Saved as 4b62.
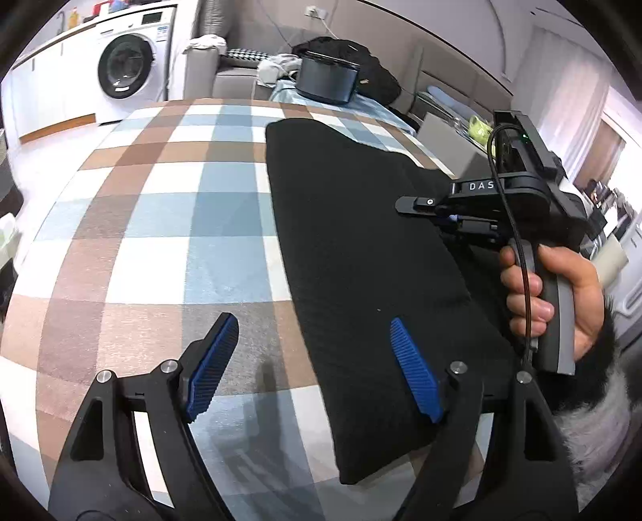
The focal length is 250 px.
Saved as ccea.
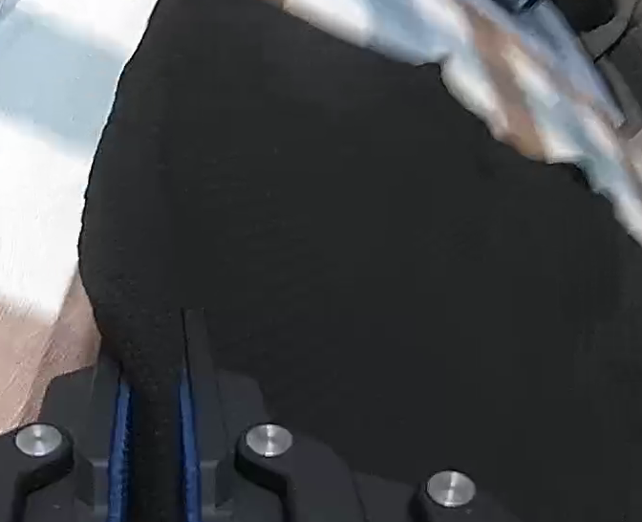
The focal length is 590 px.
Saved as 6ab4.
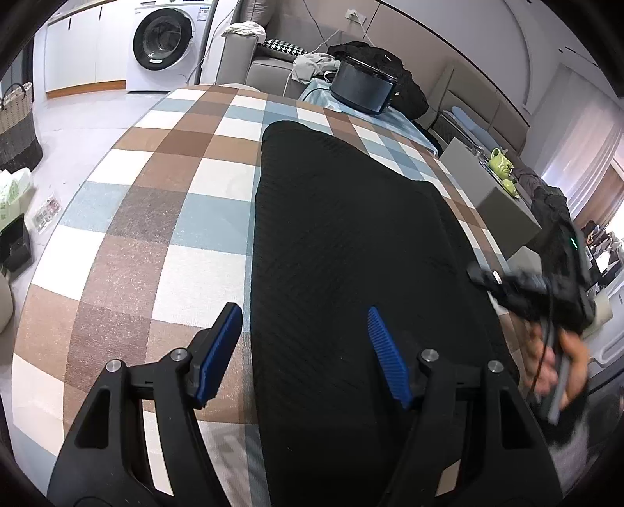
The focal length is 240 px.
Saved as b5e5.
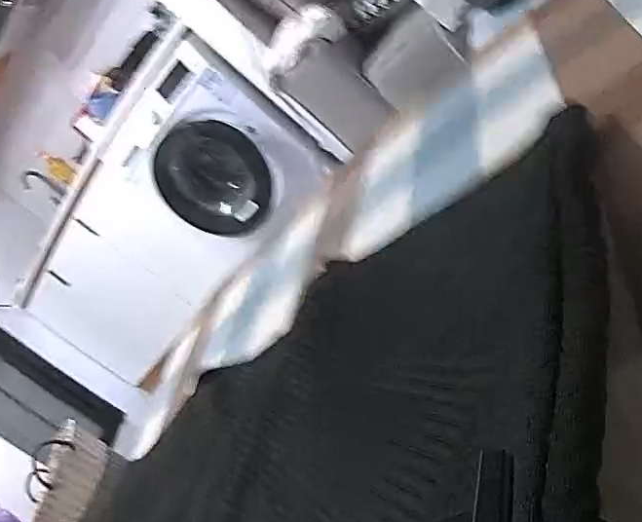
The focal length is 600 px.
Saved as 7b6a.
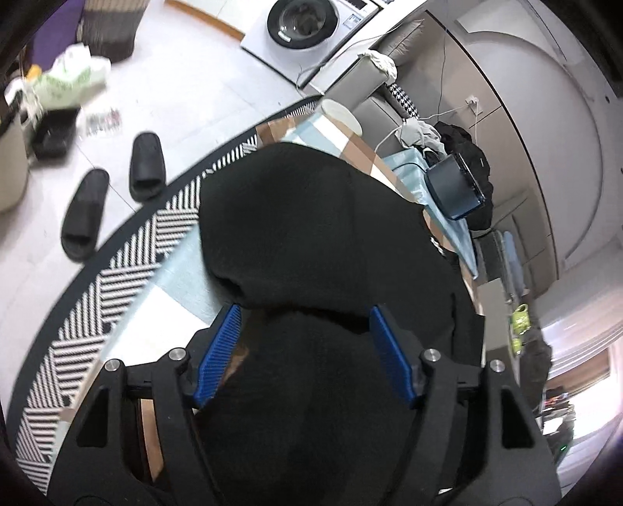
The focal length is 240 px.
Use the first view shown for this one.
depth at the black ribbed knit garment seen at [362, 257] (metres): 0.205
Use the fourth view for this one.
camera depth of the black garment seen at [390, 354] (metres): 0.271
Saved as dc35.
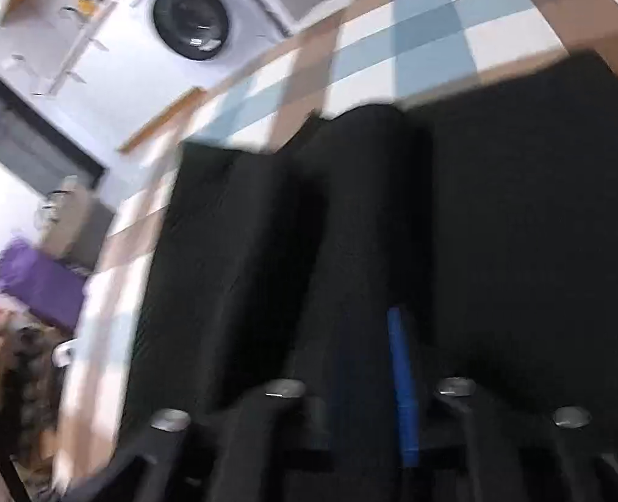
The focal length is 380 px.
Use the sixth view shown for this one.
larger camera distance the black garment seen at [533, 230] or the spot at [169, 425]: black garment seen at [533, 230]
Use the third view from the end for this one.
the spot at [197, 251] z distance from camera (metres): 2.622
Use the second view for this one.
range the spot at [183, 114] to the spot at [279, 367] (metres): 0.099
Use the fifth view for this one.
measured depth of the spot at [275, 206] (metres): 0.234
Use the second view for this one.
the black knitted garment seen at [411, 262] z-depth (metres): 0.245
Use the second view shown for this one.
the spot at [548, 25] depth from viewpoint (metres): 1.305
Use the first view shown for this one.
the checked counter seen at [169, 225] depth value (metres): 0.205
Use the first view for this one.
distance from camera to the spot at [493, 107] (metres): 2.270
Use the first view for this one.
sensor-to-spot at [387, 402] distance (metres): 0.130
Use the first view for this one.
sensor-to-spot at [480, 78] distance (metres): 1.980
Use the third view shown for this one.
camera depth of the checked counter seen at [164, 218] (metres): 0.197
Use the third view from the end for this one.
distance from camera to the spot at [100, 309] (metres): 3.008
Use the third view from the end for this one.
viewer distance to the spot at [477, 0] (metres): 0.981
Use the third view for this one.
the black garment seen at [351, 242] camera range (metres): 0.220
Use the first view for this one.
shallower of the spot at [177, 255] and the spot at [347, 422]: spot at [347, 422]
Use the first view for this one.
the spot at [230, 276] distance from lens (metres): 0.188
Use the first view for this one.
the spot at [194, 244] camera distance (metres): 0.198
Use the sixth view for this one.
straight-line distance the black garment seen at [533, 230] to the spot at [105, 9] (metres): 2.537
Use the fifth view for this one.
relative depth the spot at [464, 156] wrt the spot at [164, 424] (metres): 1.277
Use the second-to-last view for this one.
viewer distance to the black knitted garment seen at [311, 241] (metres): 0.228
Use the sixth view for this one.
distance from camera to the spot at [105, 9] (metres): 1.696
